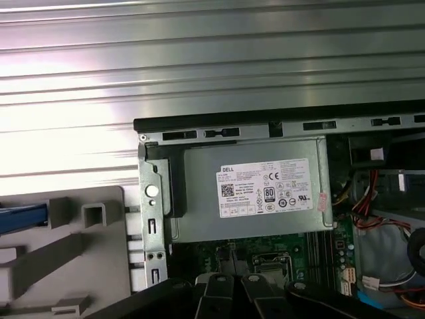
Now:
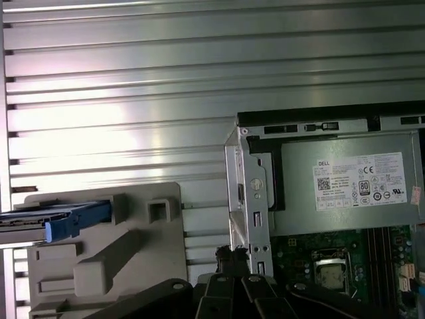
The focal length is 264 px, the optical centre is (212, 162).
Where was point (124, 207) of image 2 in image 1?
[66, 210]
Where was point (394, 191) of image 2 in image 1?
[299, 197]
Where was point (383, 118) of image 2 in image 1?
[285, 124]
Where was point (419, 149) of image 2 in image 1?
[326, 155]
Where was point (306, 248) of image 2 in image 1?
[247, 253]
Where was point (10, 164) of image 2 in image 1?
out of view
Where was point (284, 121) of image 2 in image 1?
[183, 127]
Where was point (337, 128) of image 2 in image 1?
[238, 134]
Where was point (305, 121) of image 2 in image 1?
[205, 127]
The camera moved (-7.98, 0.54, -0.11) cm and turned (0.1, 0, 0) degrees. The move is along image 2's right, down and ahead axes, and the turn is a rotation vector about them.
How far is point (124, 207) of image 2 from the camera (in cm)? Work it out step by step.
Same point in image 1: (66, 210)
Lens distortion: small
Without the rotation = (66, 210) rotated by (-0.1, 0, 0) degrees = (66, 210)
Shift in x = 66 - 124 = -58 px
Pixels from centre = 66 - 212 = -146 px
Depth = (focal length * move right - pixels from centre * move ahead) / shift = (264 * (-7.98) - (-146) * (-0.11)) / (-58) = (-2106.72 - 16.06) / (-58) = -2122.78 / (-58) = 36.6 cm
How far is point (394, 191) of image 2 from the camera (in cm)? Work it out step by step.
Same point in image 1: (299, 197)
Lens distortion: small
Without the rotation = (299, 197) rotated by (-0.1, 0, 0) degrees = (299, 197)
Shift in x = 299 - 394 = -95 px
Pixels from centre = 299 - 212 = 87 px
Depth = (focal length * move right - pixels from centre * move ahead) / shift = (264 * (-7.98) - 87 * (-0.11)) / (-95) = (-2106.72 - (-9.57)) / (-95) = -2097.15 / (-95) = 22.1 cm
